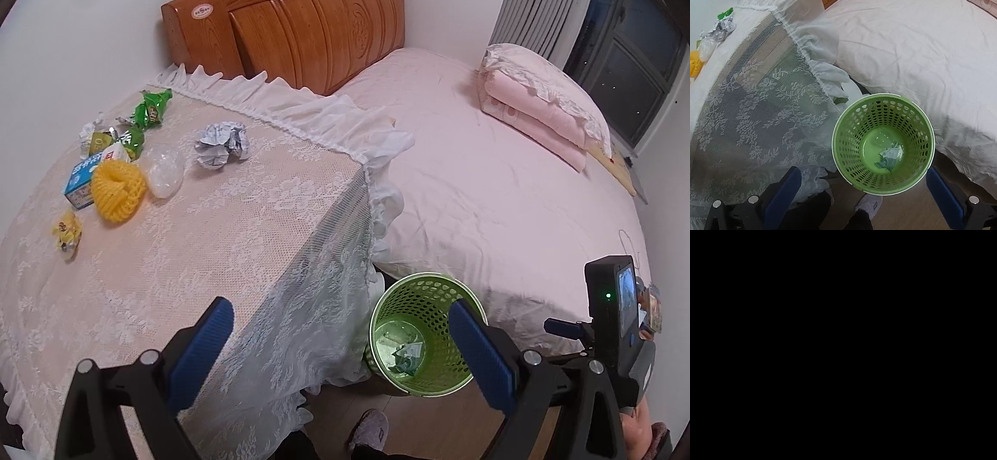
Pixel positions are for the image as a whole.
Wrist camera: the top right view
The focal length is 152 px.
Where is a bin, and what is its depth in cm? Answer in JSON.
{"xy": [931, 135], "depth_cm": 35.7}
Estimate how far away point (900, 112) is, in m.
0.461
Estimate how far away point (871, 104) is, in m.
0.433
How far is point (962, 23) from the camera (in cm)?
47.7
